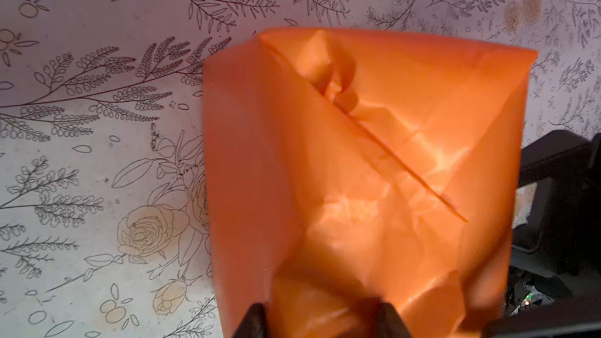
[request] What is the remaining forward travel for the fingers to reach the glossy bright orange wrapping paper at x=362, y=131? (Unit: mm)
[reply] 8 millimeters
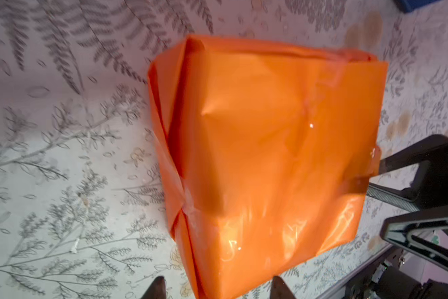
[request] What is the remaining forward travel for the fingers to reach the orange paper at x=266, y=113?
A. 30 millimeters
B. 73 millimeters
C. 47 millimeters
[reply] C
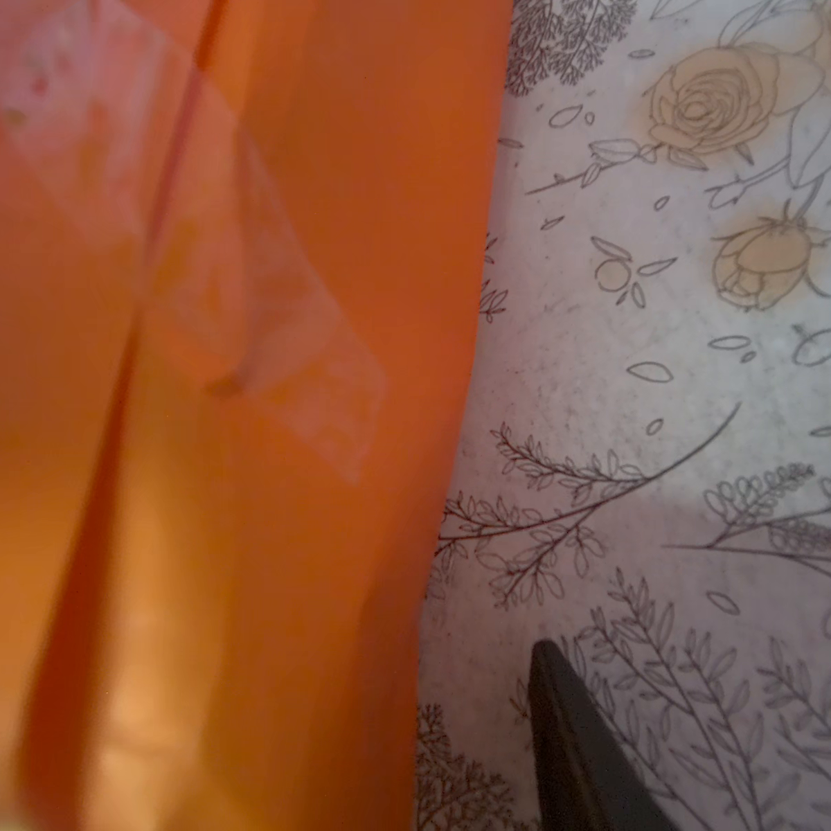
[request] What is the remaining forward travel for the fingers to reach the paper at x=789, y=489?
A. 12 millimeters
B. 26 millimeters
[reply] A
